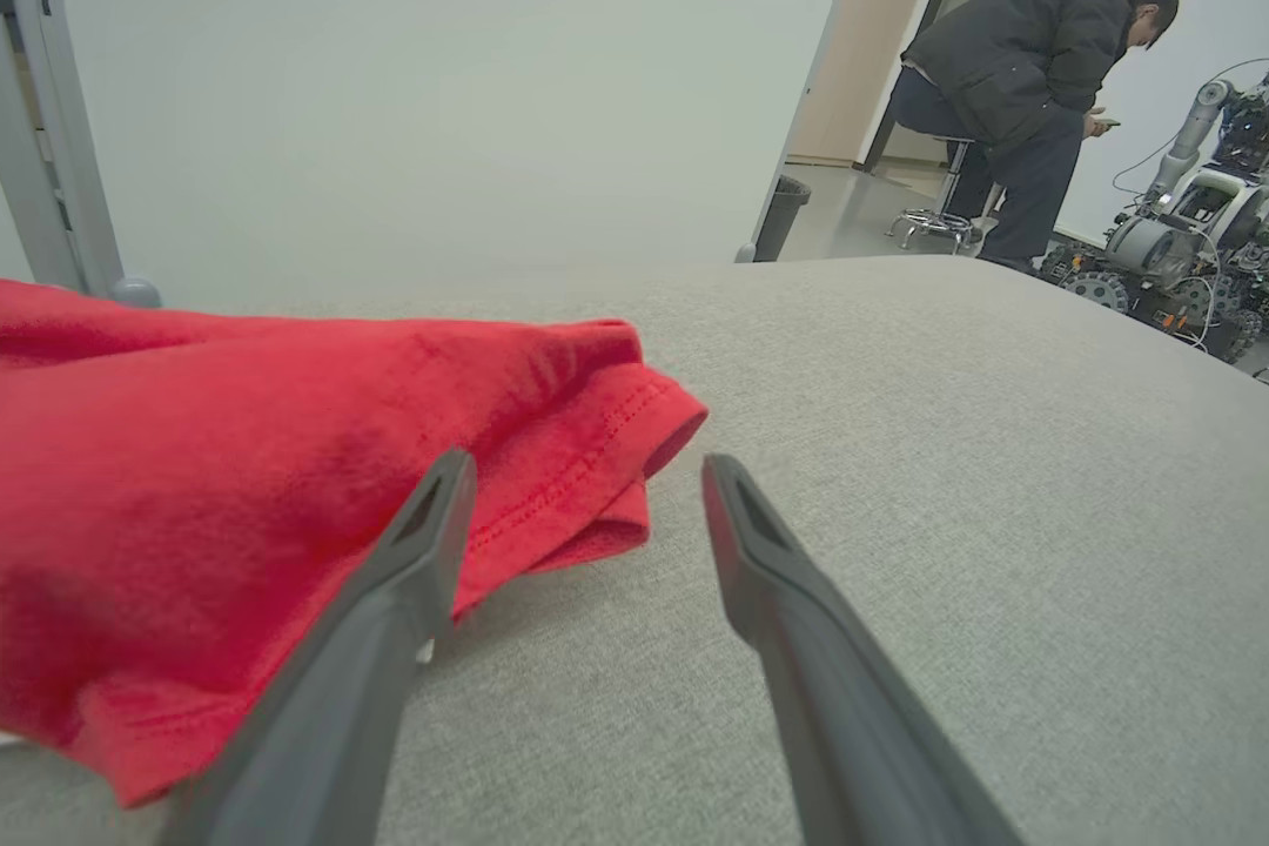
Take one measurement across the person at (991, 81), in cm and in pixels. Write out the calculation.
Real size ≈ 64.8 cm
Edges: (915, 39), (1089, 136)
Apparent size = sqrt((1089 - 915)^2 + (136 - 39)^2) = 199 px
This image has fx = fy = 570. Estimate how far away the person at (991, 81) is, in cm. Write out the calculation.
Depth = focal length * real size / apparent size = 570 * 64.8 / 199 = 185.6 cm
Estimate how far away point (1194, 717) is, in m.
0.205
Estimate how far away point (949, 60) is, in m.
1.826
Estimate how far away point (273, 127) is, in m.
0.575
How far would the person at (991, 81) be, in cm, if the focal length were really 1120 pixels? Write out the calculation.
Depth = focal length * real size / apparent size = 1120 * 64.8 / 199 = 364.7 cm
